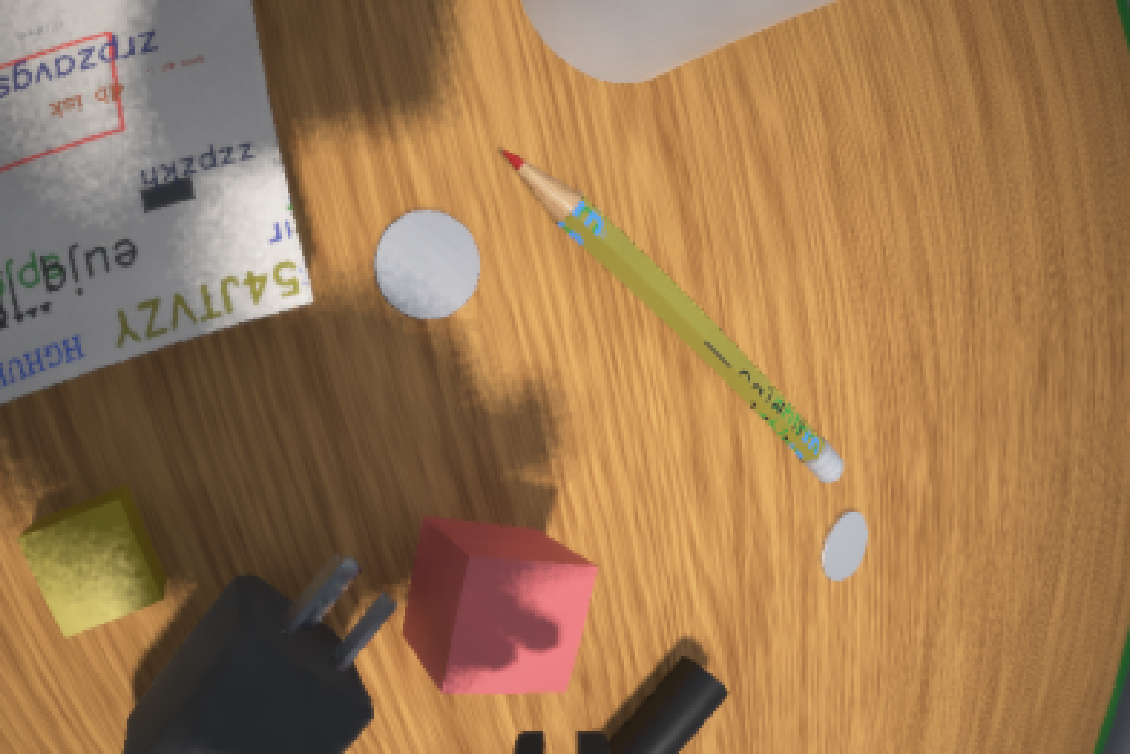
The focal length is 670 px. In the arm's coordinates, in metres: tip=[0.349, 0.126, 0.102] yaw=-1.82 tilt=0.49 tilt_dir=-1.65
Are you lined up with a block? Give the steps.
Block: at (495, 608)
Going straight down, the gripper lands at: (509, 683)
Gap right in the picture: about -0.002 m
Gap up in the picture: about 0.017 m
Picture right, in the arm's axes = (cos(yaw), sin(yaw)) = (cos(-1.82), sin(-1.82)) = (-0.247, -0.969)
Picture up, in the arm's axes = (-sin(yaw), cos(yaw)) = (0.969, -0.247)
Move = gap right * picture right + gap up * picture up = -0.002 * (-0.247, -0.969) + 0.017 * (0.969, -0.247) = (0.017, -0.002) m
Target = tip + move = (0.349, 0.126) + (0.017, -0.002) = (0.366, 0.124) m
Length of the move = sqrt(0.017^2 + (-0.002)^2) = 0.017 m
Lined up (within 0.02 m)? 0.017 < 0.02, so yes
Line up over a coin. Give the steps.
Coin: at (426, 266)
Going straight down, the gripper lands at: (509, 683)
Gap right in the picture: about -0.004 m
Gap up in the picture: about 0.085 m
Picture right, in the arm's axes = (cos(yaw), sin(yaw)) = (cos(-1.82), sin(-1.82)) = (-0.247, -0.969)
Picture up, in the arm's axes = (-sin(yaw), cos(yaw)) = (0.969, -0.247)
Move = gap right * picture right + gap up * picture up = -0.004 * (-0.247, -0.969) + 0.085 * (0.969, -0.247) = (0.083, -0.017) m
Target = tip + move = (0.349, 0.126) + (0.083, -0.017) = (0.432, 0.109) m
Length of the move = sqrt(0.083^2 + (-0.017)^2) = 0.085 m
Already lined up (within 0.02 m)? 0.085 >= 0.02, so no
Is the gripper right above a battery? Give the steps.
Battery: at (645, 743)
Going straight down, the gripper lands at: (509, 683)
Gap right in the picture: about 0.046 m
Gap up in the picture: about -0.042 m
Picture right, in the arm's axes = (cos(yaw), sin(yaw)) = (cos(-1.82), sin(-1.82)) = (-0.247, -0.969)
Picture up, in the arm's axes = (-sin(yaw), cos(yaw)) = (0.969, -0.247)
Move = gap right * picture right + gap up * picture up = 0.046 * (-0.247, -0.969) + (-0.042) * (0.969, -0.247) = (-0.052, -0.034) m
Target = tip + move = (0.349, 0.126) + (-0.052, -0.034) = (0.297, 0.092) m
Length of the move = sqrt((-0.052)^2 + (-0.034)^2) = 0.062 m
Lined up (within 0.02 m)? 0.062 >= 0.02, so no
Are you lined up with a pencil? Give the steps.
Pencil: at (680, 315)
Going straight down, the gripper lands at: (509, 683)
Gap right in the picture: about 0.057 m
Gap up in the picture: about 0.072 m
Picture right, in the arm's axes = (cos(yaw), sin(yaw)) = (cos(-1.82), sin(-1.82)) = (-0.247, -0.969)
Picture up, in the arm's axes = (-sin(yaw), cos(yaw)) = (0.969, -0.247)
Move = gap right * picture right + gap up * picture up = 0.057 * (-0.247, -0.969) + 0.072 * (0.969, -0.247) = (0.056, -0.073) m
Target = tip + move = (0.349, 0.126) + (0.056, -0.073) = (0.405, 0.053) m
Length of the move = sqrt(0.056^2 + (-0.073)^2) = 0.092 m
Lined up (within 0.02 m)? 0.092 >= 0.02, so no
